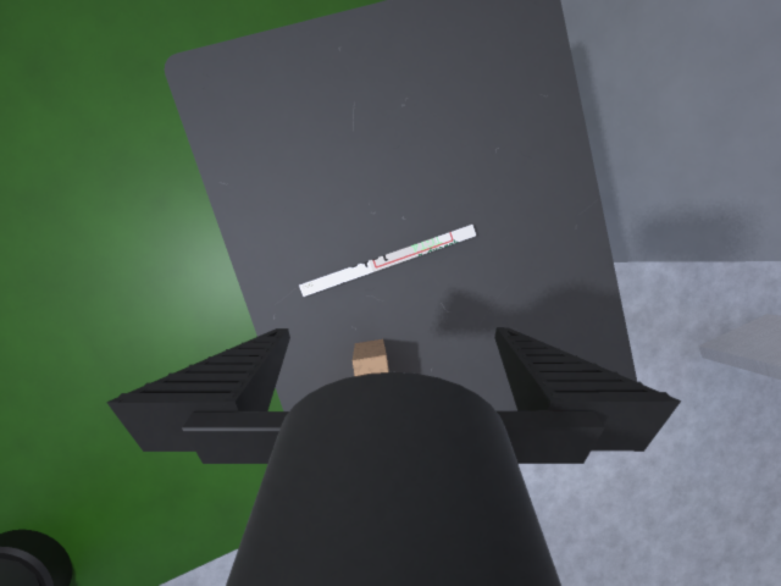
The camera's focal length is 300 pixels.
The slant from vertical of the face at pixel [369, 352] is 1 degree.
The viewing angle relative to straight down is 7 degrees.
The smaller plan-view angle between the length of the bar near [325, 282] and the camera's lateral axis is 19 degrees.
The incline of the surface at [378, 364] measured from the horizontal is 1 degree.
